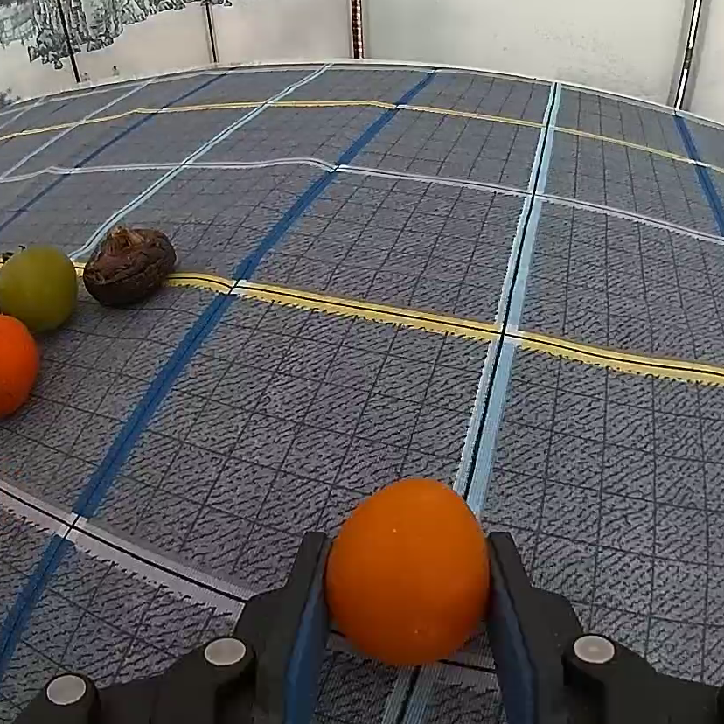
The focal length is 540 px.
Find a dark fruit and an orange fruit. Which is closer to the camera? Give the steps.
Dark fruit: at (133, 261), depth: about 18.2 cm
Orange fruit: at (409, 561), depth: about 9.7 cm
Comparison: 9.7 < 18.2
Answer: orange fruit
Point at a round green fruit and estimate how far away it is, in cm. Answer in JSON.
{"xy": [36, 289], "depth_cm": 16.7}
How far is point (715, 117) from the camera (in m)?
0.59
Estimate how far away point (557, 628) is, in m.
0.08
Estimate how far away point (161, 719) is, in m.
0.06
